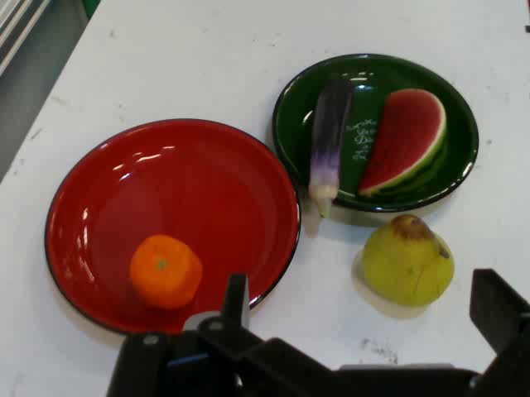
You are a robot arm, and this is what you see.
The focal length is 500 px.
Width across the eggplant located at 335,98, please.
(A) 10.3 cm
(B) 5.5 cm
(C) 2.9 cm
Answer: C
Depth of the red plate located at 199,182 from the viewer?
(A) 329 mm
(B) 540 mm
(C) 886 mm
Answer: B
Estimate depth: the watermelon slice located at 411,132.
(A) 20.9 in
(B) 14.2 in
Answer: A
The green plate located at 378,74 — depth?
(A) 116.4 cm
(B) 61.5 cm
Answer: B
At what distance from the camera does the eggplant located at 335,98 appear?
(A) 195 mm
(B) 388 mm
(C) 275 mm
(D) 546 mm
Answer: D
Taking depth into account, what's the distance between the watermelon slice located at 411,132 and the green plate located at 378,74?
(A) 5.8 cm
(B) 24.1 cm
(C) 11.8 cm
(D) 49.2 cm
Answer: C
